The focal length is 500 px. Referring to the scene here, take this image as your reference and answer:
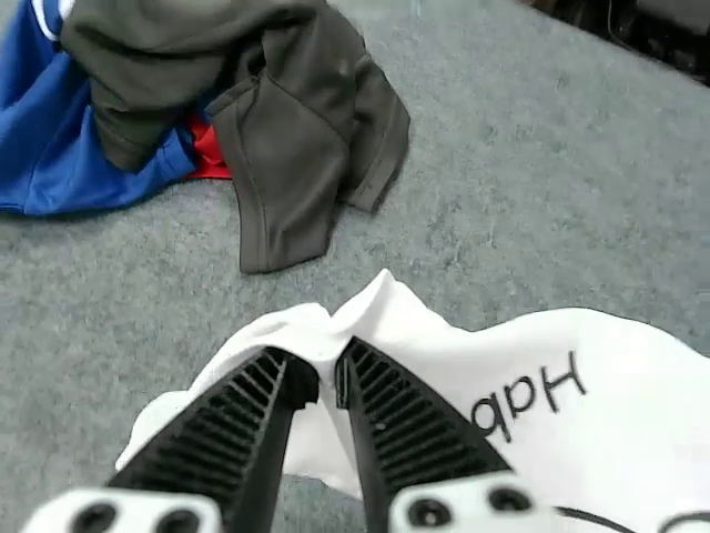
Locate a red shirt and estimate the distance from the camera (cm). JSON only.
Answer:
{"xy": [211, 154], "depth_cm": 33.9}

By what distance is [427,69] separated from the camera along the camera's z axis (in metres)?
0.417

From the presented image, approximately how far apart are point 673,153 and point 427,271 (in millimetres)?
239

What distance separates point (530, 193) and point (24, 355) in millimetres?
351

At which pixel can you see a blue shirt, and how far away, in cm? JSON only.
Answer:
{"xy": [66, 154], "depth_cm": 31.4}

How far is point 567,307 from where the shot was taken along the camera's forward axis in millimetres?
342

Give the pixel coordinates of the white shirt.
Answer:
(533, 378)

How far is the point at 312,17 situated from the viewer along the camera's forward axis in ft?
0.966

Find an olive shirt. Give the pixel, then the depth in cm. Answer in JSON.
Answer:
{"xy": [300, 143], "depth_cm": 31.3}

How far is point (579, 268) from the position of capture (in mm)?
355

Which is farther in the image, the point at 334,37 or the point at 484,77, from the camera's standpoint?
the point at 484,77

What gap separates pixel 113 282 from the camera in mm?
315

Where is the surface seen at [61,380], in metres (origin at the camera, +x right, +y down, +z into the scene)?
(-0.160, 0.069, 0.290)

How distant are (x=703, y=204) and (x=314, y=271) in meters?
0.307

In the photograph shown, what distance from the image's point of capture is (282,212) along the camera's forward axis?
332 millimetres

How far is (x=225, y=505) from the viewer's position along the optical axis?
7.7 cm

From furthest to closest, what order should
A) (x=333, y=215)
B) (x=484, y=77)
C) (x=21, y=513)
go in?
(x=484, y=77) > (x=333, y=215) > (x=21, y=513)

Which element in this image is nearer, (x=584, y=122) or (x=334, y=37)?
(x=334, y=37)

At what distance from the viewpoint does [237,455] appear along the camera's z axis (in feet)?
0.290

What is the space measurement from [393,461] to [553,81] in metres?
0.421

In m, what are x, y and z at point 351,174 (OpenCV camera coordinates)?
(0.007, -0.061, 0.359)
